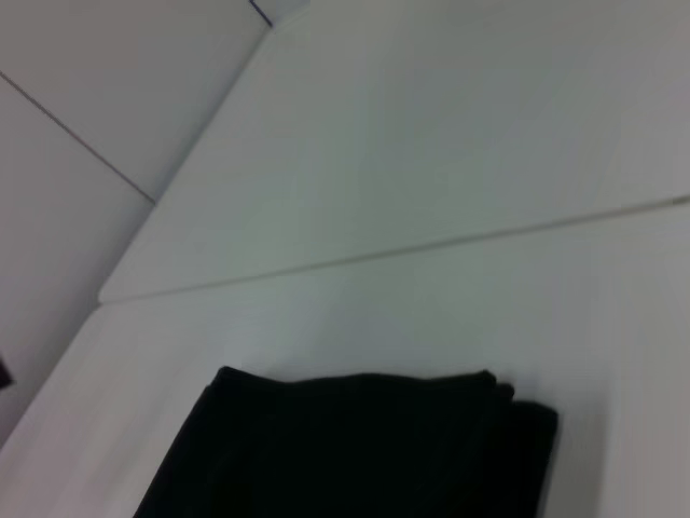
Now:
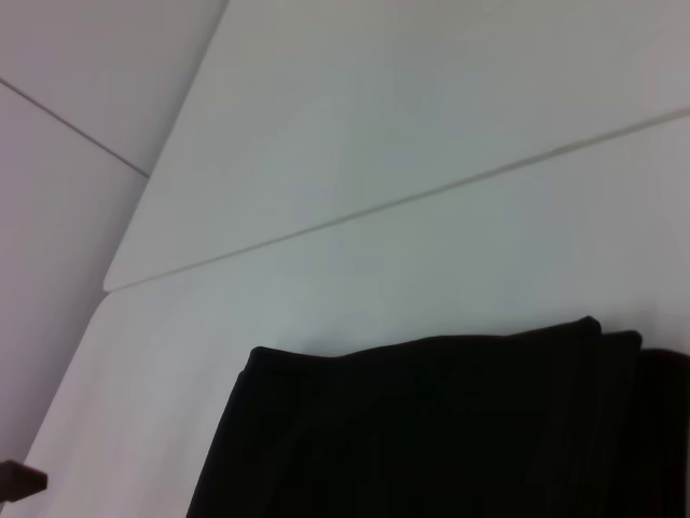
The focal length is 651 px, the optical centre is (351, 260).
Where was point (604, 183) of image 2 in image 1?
[523, 263]
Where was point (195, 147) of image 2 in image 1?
[201, 182]
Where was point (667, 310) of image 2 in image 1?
[548, 371]
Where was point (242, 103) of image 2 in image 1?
[248, 148]
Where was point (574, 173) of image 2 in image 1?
[502, 251]
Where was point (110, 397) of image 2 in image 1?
[88, 399]
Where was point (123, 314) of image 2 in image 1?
[112, 325]
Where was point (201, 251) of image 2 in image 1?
[190, 277]
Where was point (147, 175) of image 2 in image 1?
[153, 202]
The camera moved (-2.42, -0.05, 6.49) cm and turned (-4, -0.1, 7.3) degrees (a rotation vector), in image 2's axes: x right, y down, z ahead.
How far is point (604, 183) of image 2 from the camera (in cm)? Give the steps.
Same point in image 1: (523, 263)
Lens distortion: small
Without the rotation = (523, 263) rotated by (4, 0.1, -7.3) degrees = (521, 196)
Parallax in x = 521 - 604 = -83 px
Pixels from centre = 521 - 351 = 170 px
Depth = (focal length × move right - pixels from centre × move ahead) / parallax = (651 × (-2.42) - 170 × 6.49) / (-83) = (-1575.42 - 1103.3) / (-83) = -2678.72 / (-83) = 32.3 cm
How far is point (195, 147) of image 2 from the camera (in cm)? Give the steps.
Same point in image 1: (201, 182)
Lens distortion: small
Without the rotation = (201, 182) rotated by (4, 0.1, -7.3) degrees = (189, 156)
Parallax in y = 156 - 147 = 9 px, too small to triangulate
Depth ≈ 77.5 cm
